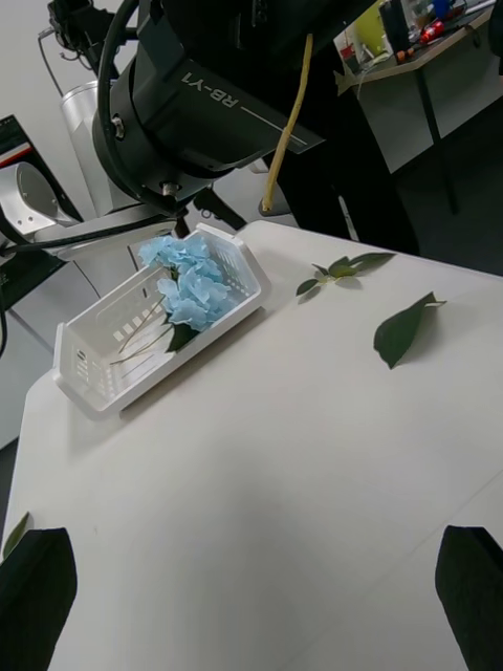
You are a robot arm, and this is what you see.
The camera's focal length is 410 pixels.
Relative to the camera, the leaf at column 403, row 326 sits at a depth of 0.47 metres.
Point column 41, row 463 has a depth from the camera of 0.69 metres.
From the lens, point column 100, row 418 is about 0.65 metres away.
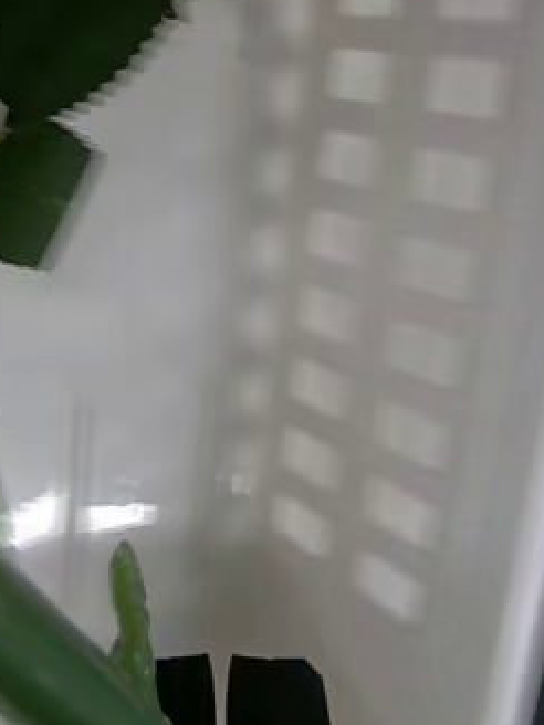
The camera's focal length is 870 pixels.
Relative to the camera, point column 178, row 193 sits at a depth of 0.26 metres.
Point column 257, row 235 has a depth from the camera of 0.28 metres.
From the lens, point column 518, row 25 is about 0.22 metres away.
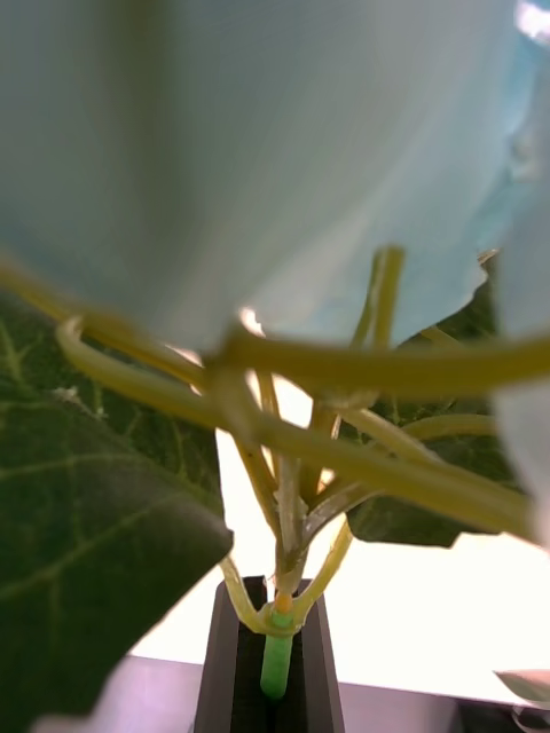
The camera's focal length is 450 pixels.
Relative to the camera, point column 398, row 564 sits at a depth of 0.41 metres.
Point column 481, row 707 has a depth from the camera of 0.47 metres.
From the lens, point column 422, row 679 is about 0.46 metres away.
